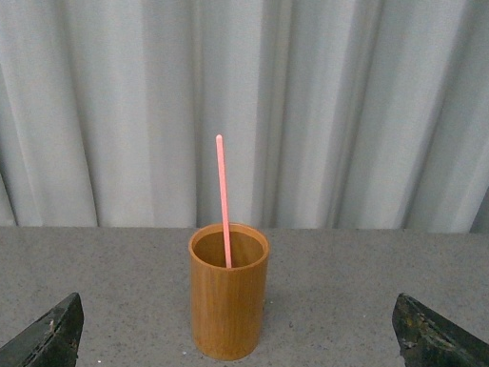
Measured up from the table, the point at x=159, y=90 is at 232mm.
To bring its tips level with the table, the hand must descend 279mm.
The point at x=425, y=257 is 0mm above the table.
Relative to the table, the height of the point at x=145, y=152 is 138mm.
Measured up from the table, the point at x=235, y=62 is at 266mm.
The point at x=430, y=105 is 211mm above the table.
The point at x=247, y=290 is 100mm above the table.
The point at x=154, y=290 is 0mm above the table.
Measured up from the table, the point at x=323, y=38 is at 295mm.
